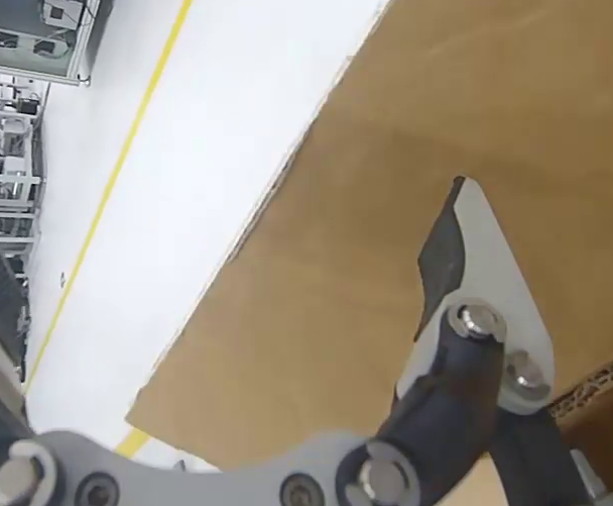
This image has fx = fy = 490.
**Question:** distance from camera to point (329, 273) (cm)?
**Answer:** ~17 cm

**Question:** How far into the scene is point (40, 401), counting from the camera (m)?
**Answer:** ~4.08 m

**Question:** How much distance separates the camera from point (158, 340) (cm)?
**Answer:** ~226 cm

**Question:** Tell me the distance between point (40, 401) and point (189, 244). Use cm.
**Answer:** ~304 cm

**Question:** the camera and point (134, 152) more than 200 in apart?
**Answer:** no

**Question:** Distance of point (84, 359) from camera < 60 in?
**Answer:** no

